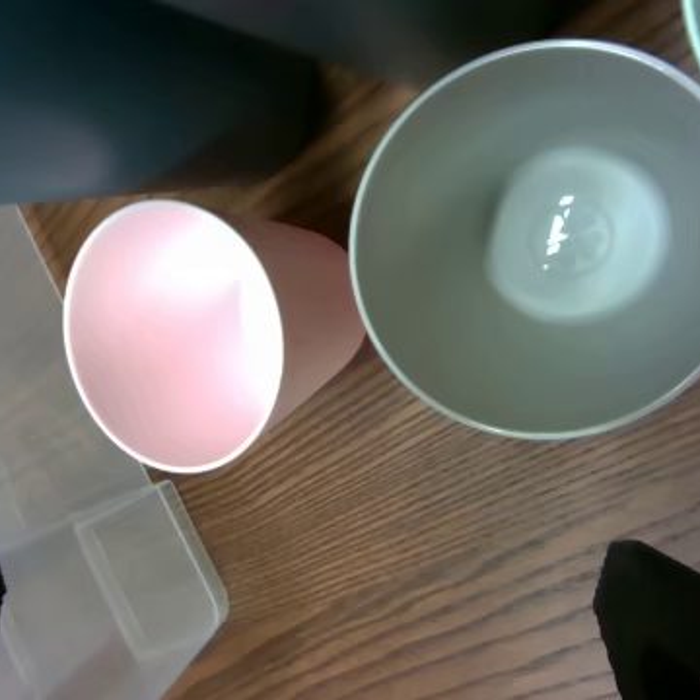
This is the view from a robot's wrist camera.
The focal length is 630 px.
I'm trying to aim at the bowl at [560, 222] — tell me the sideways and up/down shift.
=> right 8.2cm, up 2.6cm
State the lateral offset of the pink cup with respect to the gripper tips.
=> left 2.9cm
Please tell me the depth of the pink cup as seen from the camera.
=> 22.4cm
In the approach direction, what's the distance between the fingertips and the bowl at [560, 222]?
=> 12.0cm
